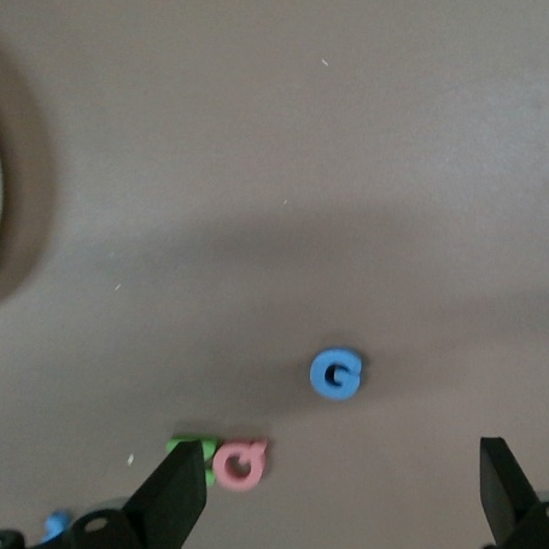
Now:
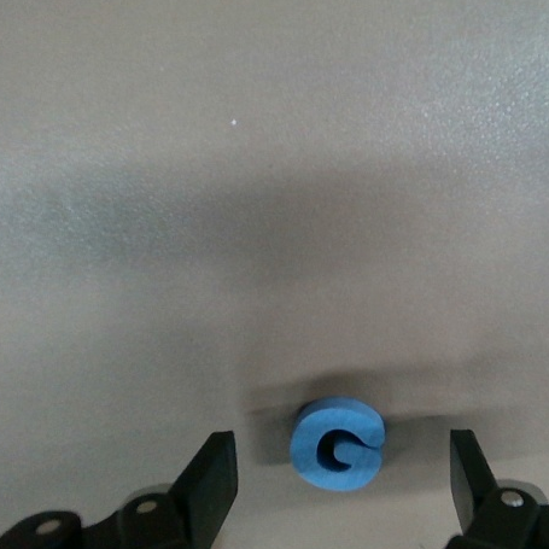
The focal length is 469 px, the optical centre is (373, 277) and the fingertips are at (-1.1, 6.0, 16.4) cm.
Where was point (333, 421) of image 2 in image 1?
[332, 359]
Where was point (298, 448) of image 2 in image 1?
[314, 375]
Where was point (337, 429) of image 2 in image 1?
[335, 364]
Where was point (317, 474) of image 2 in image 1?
[324, 389]
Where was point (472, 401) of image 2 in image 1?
[439, 347]
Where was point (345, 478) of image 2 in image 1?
[340, 391]
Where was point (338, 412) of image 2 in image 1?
[335, 354]
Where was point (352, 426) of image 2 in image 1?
[343, 362]
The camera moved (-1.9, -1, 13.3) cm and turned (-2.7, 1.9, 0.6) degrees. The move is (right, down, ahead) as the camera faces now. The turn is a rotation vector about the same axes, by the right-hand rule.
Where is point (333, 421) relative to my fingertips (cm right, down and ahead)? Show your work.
Same point in image 1: (332, 359)
Lens distortion: small
Without the rotation = (332, 359) rotated by (2.7, -1.9, -0.6) degrees = (317, 337)
Parallax in y = 337 - 421 = -84 px
Pixels from centre = 337 - 277 = 60 px
Depth = (focal length × move down - pixels from centre × move ahead) / parallax = (469 × (-1) - 60 × 13.3) / (-84) = (-469 - 798) / (-84) = -1267 / (-84) = 15.1 cm
Right of the camera = (x - centre x) × depth / focal length = (333 - 373) × 15.1 / 469 = -1.3 cm
Down from the camera = (y - centre y) × depth / focal length = (421 - 277) × 15.1 / 469 = 4.6 cm
Offset = (right, down, depth) - fingertips = (-1.3, 4.6, 15.1) - (-1.1, 6.0, 16.4) = (-0.2, -1.4, -1.3) cm
Between the fingers? maybe
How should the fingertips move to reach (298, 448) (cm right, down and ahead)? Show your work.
Same point in image 1: (314, 375)
Lens distortion: small
Without the rotation = (314, 375) rotated by (2.7, -1.9, -0.6) degrees = (300, 353)
Parallax in y = 353 - 448 = -95 px
Pixels from centre = 353 - 277 = 76 px
Depth = (focal length × move down - pixels from centre × move ahead) / parallax = (469 × (-1) - 76 × 13.3) / (-95) = (-469 - 1010.8) / (-95) = -1479.8 / (-95) = 15.6 cm
Right of the camera = (x - centre x) × depth / focal length = (298 - 373) × 15.6 / 469 = -2.5 cm
Down from the camera = (y - centre y) × depth / focal length = (448 - 277) × 15.6 / 469 = 5.7 cm
Offset = (right, down, depth) - fingertips = (-2.5, 5.7, 15.6) - (-1.1, 6.0, 16.4) = (-1.4, -0.3, -0.8) cm
Between the fingers? yes
